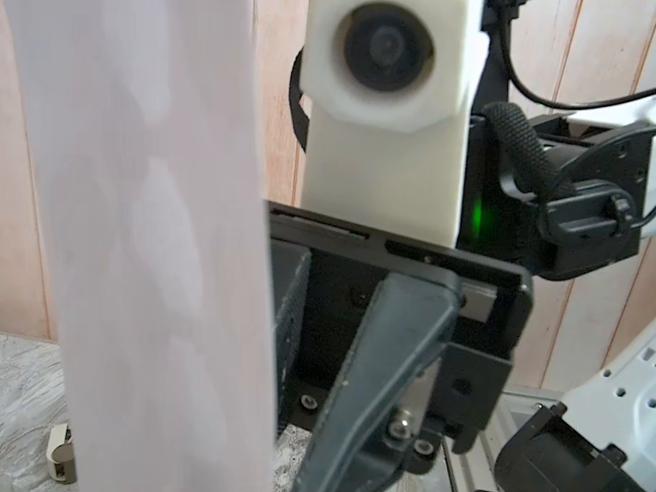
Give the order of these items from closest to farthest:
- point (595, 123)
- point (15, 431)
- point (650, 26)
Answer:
point (595, 123)
point (15, 431)
point (650, 26)

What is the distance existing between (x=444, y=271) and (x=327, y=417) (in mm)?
55

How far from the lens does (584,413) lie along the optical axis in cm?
37.7

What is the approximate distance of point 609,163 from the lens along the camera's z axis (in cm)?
25.3

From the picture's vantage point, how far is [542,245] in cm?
23.8

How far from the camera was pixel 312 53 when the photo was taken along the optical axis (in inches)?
5.27

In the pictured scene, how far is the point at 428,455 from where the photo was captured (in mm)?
156

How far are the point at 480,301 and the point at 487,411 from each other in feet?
0.10

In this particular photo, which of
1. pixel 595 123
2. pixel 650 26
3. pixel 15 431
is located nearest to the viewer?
pixel 595 123

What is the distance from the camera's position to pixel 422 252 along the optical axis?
16.0 cm

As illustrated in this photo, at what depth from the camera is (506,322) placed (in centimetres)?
15.5

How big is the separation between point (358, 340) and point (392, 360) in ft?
0.03

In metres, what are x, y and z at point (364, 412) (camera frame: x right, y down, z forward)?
(0.008, 0.039, 0.120)

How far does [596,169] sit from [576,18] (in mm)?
403

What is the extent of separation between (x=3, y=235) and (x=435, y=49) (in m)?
0.75

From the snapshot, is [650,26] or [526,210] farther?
[650,26]

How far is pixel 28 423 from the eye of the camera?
0.49m

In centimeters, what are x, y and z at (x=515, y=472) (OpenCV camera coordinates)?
(13.7, 16.0, 38.1)

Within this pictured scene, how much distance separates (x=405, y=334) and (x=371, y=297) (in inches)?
0.61

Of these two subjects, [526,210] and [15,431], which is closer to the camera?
[526,210]

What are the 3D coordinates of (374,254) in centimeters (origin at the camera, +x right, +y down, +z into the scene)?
(1.3, 0.3, 15.2)

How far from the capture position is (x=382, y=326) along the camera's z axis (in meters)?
0.14
